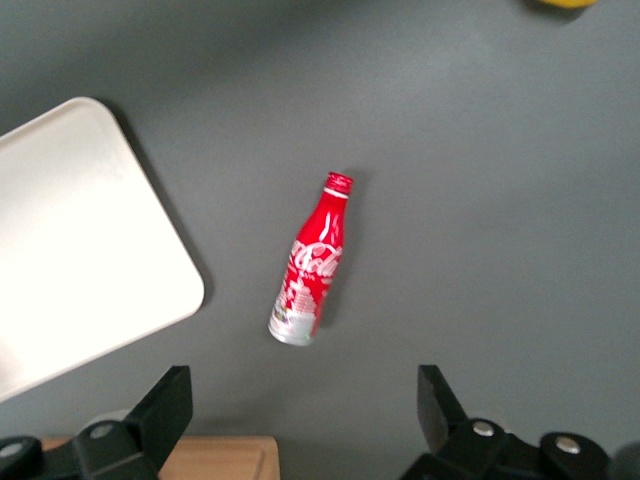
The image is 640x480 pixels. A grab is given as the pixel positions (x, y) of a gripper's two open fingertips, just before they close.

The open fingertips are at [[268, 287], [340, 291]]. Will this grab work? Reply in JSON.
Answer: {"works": true}

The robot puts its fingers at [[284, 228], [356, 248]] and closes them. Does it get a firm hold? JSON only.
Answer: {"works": true}

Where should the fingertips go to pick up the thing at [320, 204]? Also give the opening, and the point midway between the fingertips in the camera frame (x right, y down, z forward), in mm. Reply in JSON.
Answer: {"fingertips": [[283, 247], [345, 267]], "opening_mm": 71, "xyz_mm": [-11, 19, 423]}

